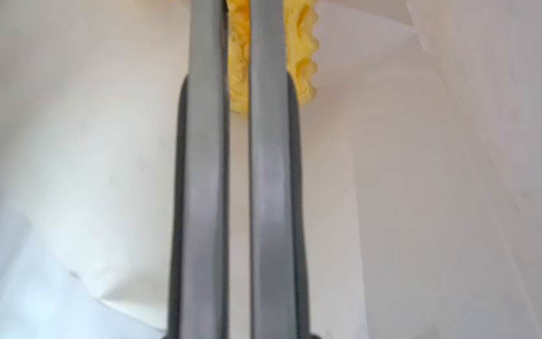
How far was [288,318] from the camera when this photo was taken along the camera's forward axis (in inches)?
2.82

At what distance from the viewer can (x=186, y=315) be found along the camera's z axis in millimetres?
71

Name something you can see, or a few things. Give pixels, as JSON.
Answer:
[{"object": "ridged loaf", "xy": [306, 34]}]

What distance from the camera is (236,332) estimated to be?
0.479ft

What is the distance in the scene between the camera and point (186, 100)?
0.080m
